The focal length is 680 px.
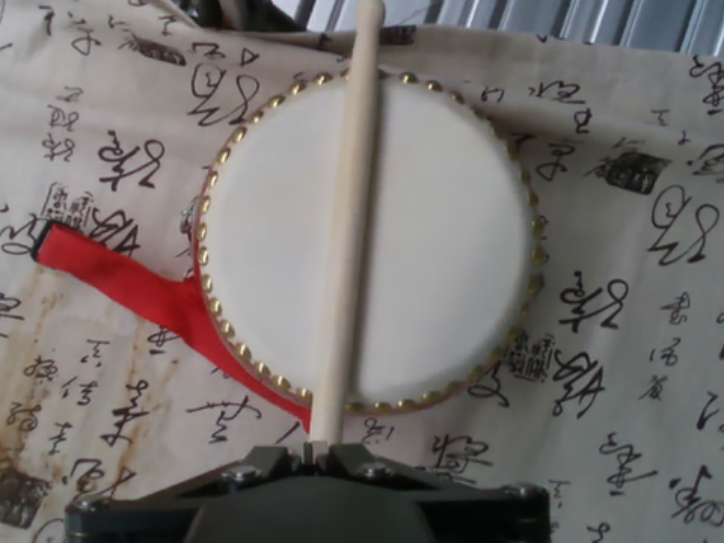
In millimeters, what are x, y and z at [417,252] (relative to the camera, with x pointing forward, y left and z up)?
(315, -25, 9)

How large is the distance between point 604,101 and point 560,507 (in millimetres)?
256

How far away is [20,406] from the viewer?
41.1cm

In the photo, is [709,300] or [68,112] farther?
[709,300]

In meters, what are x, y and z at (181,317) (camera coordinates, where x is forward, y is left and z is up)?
(0.410, 0.110, -0.028)

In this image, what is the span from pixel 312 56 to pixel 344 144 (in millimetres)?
100

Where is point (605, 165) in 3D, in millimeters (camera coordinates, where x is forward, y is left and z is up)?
(436, -152, 66)

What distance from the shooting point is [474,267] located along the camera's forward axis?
317 millimetres

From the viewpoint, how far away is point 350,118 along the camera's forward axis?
0.307 m

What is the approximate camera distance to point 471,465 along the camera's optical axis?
0.429 metres

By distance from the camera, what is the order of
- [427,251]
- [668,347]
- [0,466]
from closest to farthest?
[427,251] → [0,466] → [668,347]

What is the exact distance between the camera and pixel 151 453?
0.416 m

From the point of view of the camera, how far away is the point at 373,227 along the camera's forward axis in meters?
0.314

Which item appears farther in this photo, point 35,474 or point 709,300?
point 709,300

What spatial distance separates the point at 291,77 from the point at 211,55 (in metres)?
0.047

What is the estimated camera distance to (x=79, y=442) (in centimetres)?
41.3

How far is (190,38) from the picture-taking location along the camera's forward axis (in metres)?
0.375

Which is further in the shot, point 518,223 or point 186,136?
point 186,136

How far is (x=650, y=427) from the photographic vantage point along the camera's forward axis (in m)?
0.440

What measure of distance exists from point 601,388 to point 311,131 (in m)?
0.250

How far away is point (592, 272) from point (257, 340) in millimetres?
233

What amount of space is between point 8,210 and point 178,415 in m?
0.166

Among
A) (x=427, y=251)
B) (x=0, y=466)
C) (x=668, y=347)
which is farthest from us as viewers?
(x=668, y=347)
